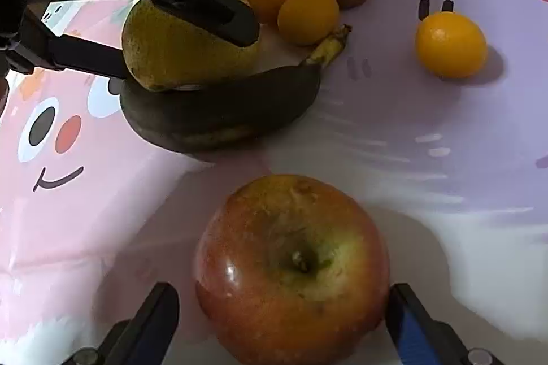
### Sorting objects by depth in ascending order, with depth measured from the camera, which comes first, the blackened banana or the red apple? Format: JSON
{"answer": "the red apple"}

### Would the red apple need a longer hook than the blackened banana to pull it in to the camera? Format: JSON
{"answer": "no"}

